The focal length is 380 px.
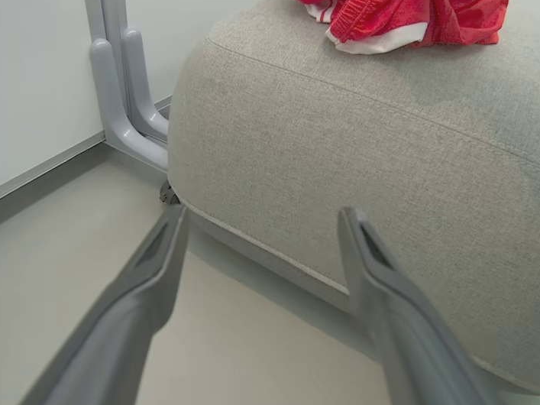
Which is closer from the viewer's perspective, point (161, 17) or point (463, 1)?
point (463, 1)

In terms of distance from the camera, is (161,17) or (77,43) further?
(161,17)

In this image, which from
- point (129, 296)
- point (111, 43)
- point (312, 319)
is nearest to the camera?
point (129, 296)

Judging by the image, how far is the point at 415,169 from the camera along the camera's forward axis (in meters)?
0.328

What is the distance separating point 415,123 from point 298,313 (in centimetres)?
32.1

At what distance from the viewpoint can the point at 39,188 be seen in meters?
0.624

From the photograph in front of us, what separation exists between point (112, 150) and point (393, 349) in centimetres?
73.8

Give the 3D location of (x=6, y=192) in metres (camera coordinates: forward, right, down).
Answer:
(0.533, -0.392, -0.014)

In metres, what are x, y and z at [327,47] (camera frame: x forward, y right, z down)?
(0.368, 0.057, -0.153)

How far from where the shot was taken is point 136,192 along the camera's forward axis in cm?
65.3

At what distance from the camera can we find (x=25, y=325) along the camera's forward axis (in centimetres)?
45.7

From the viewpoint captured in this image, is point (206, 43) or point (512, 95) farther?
point (206, 43)

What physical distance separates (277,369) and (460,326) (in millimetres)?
220

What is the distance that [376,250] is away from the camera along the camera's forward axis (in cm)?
8.8

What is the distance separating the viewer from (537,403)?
0.493 meters

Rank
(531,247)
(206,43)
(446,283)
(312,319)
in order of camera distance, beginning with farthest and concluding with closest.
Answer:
(312,319)
(206,43)
(446,283)
(531,247)

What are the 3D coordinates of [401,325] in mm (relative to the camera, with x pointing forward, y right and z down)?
(71, 25, 23)

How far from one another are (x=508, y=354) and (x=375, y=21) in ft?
1.125

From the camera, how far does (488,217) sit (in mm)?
318

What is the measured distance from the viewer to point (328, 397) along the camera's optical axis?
45.8 centimetres

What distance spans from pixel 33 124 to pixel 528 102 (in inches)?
23.85

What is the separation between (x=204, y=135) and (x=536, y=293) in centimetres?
35.4

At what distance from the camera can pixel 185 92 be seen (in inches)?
16.60
